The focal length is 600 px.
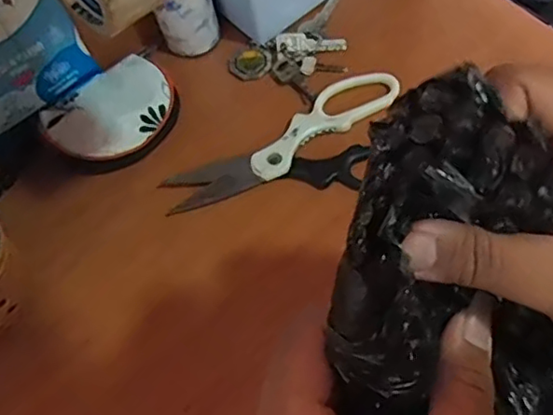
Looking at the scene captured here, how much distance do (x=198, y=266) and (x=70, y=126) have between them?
15.1 centimetres

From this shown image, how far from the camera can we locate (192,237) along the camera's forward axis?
0.436m

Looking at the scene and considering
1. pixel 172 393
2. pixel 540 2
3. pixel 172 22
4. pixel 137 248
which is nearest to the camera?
pixel 172 393

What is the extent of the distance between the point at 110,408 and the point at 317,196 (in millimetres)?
201

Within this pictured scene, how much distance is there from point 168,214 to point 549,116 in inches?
12.47

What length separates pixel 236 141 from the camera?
18.65 inches

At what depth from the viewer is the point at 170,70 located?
509 mm

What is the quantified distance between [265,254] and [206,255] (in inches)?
1.65

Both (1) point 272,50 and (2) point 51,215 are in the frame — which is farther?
(1) point 272,50

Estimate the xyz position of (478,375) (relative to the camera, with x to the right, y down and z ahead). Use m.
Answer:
(0.065, 0.054, 0.188)

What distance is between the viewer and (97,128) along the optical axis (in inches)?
18.45

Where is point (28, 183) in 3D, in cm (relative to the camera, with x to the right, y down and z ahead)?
(-19.3, -1.9, 48.5)

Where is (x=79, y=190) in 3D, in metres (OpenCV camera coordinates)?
(-0.150, -0.013, 0.473)

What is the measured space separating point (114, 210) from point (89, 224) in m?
0.020

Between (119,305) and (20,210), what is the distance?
0.382 ft

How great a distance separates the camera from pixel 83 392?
0.403 metres

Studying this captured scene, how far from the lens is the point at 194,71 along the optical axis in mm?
509

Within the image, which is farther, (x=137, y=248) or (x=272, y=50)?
(x=272, y=50)

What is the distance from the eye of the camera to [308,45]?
0.502 m

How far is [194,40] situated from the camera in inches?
19.86

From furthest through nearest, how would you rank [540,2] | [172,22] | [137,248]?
[540,2]
[172,22]
[137,248]

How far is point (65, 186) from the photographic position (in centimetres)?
47.7

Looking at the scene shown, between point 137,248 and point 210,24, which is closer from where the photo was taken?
point 137,248
